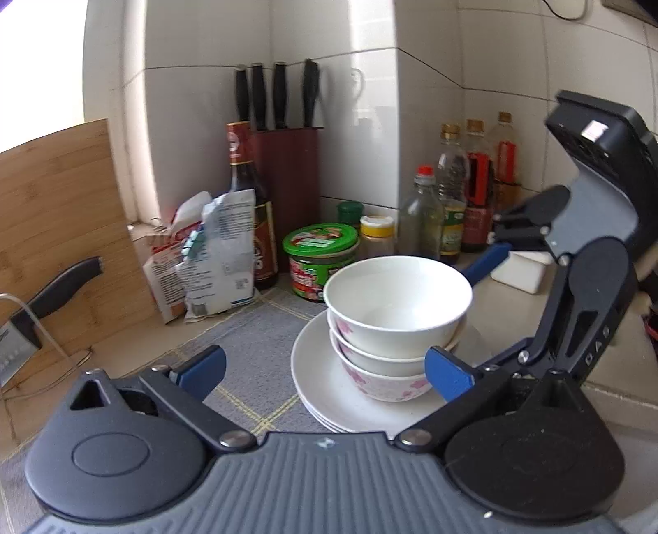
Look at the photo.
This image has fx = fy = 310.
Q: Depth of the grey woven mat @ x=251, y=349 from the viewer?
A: Roughly 0.334m.
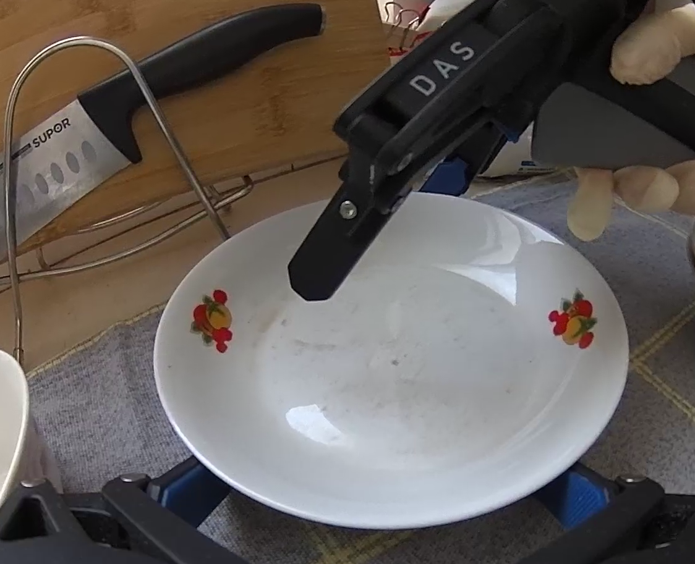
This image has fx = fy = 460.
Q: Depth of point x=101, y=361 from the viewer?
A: Roughly 0.201m.
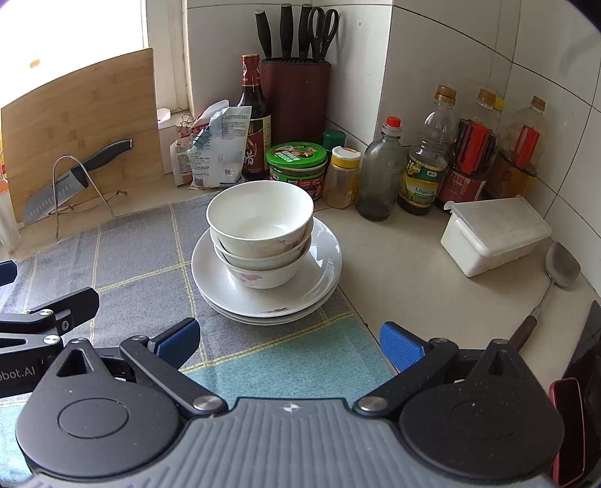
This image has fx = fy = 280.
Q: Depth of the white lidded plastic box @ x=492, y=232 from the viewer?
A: Roughly 0.335m.
